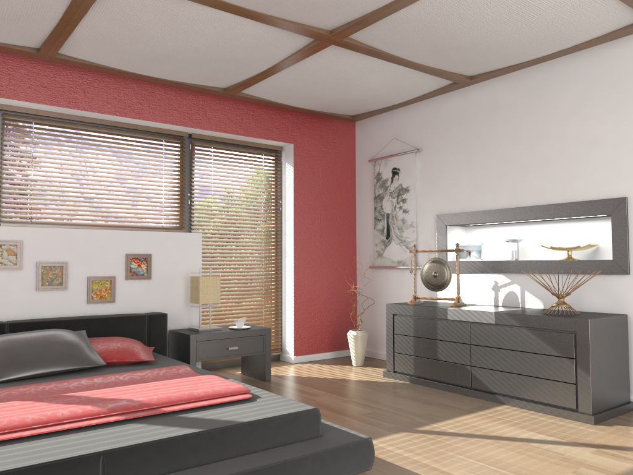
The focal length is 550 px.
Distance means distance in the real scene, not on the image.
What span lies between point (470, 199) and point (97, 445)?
355 cm

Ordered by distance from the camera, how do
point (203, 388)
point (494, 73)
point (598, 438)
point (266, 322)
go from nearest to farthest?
point (203, 388), point (598, 438), point (494, 73), point (266, 322)

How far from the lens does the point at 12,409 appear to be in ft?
7.18

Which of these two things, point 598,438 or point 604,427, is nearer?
point 598,438

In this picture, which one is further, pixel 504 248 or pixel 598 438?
pixel 504 248

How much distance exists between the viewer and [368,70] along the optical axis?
158 inches

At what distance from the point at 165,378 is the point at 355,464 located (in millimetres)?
1152

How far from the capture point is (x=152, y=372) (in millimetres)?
2987

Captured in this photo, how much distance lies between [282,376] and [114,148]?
2327 mm

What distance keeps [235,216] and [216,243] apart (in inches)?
13.5

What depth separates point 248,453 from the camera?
7.13 feet

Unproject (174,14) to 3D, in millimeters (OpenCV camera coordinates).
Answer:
(-805, -1264, 3109)

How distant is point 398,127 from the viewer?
5302 millimetres

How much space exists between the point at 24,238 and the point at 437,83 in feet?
10.8

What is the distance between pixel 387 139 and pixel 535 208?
1777mm

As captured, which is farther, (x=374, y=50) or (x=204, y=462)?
(x=374, y=50)

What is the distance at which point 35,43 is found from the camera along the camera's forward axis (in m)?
3.59

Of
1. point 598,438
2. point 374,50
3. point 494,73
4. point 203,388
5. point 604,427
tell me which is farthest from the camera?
point 494,73

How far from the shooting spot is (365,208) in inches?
222

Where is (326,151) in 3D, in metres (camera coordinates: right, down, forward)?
(0.10, -0.87, 5.55)

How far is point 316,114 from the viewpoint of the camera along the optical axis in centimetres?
521

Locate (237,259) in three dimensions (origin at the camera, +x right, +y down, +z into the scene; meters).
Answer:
(-0.74, 0.20, 5.09)

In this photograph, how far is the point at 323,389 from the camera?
13.4 feet
